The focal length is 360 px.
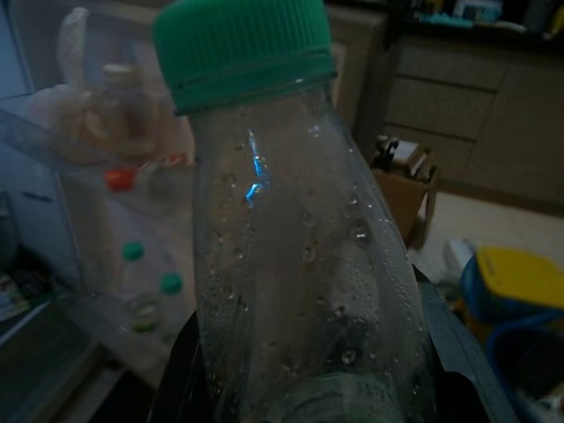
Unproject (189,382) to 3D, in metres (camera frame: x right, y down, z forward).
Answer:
(-0.018, 0.034, 0.070)

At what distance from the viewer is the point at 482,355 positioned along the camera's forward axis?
0.068 m

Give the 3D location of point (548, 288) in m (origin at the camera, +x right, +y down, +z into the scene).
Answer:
(0.708, 0.217, 0.951)

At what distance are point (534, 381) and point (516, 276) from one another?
26.9 centimetres

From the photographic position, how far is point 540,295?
0.933 metres

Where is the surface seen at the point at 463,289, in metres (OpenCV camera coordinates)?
(0.541, 0.246, 1.065)

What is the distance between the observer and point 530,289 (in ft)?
3.109

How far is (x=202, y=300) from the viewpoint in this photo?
7.4 cm

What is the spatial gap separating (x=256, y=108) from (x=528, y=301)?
1102mm

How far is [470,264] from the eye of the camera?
1072 millimetres

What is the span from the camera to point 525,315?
0.940m

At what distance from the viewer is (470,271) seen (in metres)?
1.062

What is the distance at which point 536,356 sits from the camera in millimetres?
857

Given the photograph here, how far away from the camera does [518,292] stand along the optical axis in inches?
36.97
